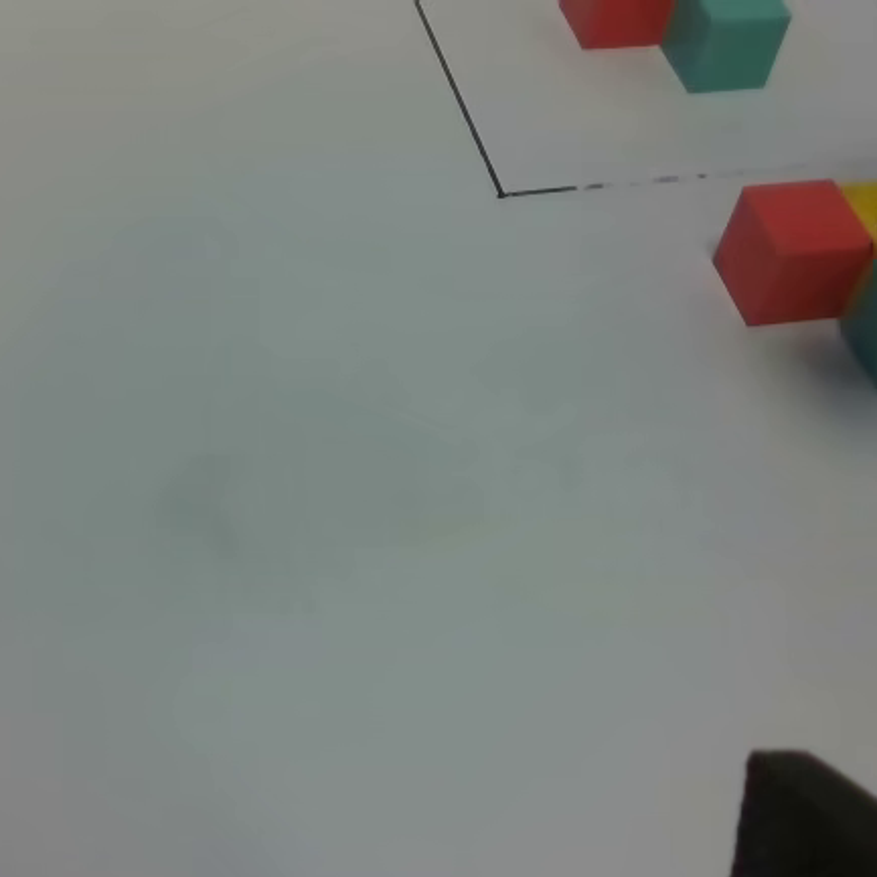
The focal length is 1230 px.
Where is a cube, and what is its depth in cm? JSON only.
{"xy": [720, 41], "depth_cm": 56.5}
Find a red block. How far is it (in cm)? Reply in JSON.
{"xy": [792, 258], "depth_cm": 47.8}
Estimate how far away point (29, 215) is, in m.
0.52
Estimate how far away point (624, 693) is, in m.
0.40
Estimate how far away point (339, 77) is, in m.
0.58
